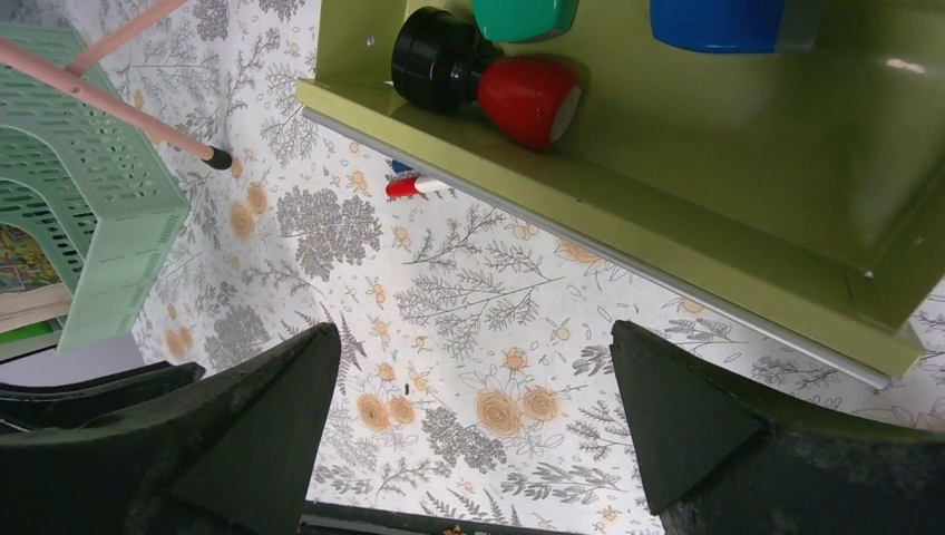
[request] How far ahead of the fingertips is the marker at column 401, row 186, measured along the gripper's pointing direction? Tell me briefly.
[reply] Approx. 201 millimetres.
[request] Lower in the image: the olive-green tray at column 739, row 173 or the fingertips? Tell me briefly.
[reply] The fingertips are lower in the image.
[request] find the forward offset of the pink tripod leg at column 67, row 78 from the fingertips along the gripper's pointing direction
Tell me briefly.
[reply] Estimated 221 millimetres.
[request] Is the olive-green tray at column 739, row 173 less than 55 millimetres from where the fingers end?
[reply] no
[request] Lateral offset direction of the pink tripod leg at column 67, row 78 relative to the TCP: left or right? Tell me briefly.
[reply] Should be left.
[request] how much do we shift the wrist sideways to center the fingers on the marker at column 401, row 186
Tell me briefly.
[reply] 56 millimetres to the left, more or less.
